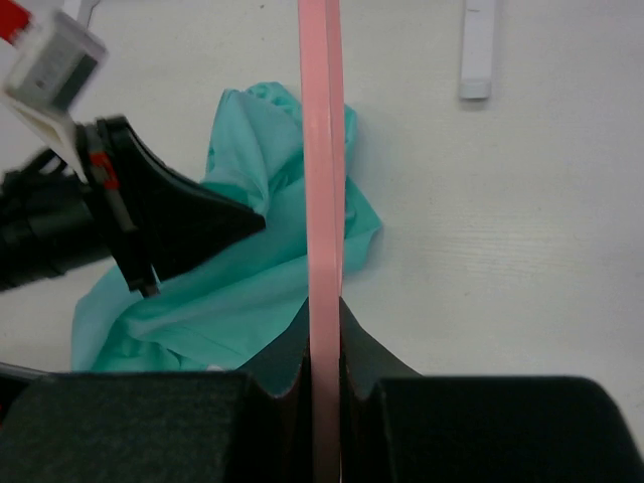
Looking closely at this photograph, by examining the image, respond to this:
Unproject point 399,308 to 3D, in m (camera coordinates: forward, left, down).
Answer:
(0.393, -0.069, 0.060)

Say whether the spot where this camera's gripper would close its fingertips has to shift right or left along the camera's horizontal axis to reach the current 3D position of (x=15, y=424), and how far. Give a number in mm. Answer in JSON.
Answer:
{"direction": "left", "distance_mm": 24}

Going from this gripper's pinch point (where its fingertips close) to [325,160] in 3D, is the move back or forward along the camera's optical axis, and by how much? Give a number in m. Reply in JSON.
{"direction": "back", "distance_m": 0.061}

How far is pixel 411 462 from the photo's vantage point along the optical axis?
3.1cm

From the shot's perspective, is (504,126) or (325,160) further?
(504,126)

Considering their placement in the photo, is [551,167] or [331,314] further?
[551,167]

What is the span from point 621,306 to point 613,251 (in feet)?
0.160

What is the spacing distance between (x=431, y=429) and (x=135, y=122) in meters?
0.597

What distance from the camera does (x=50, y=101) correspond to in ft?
0.563

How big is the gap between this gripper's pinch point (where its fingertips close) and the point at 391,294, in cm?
25.8

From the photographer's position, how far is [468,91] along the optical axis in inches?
15.43

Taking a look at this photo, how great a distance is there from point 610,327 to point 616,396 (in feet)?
0.189

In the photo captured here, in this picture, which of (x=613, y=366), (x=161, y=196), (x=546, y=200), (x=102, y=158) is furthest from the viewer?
(x=546, y=200)

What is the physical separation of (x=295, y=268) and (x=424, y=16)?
31.6 centimetres

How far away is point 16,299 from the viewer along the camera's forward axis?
0.539m

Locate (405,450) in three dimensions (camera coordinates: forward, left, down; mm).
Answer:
(33, -6, 17)

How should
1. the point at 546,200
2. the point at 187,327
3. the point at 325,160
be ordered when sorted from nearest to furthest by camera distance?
the point at 325,160 < the point at 546,200 < the point at 187,327

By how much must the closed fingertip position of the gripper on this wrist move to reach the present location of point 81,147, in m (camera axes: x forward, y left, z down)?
(0.040, 0.119, -0.066)

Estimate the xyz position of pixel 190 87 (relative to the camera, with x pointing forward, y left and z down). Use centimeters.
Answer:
(51.4, 18.2, -21.0)

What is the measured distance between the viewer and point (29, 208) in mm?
210

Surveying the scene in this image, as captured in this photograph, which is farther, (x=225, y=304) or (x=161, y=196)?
(x=225, y=304)

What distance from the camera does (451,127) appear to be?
40.9cm

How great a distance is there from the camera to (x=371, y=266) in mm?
408

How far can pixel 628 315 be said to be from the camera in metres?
0.337

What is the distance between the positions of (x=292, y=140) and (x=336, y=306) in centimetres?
34.5

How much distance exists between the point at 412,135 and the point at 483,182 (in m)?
0.090

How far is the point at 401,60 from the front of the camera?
17.19 inches
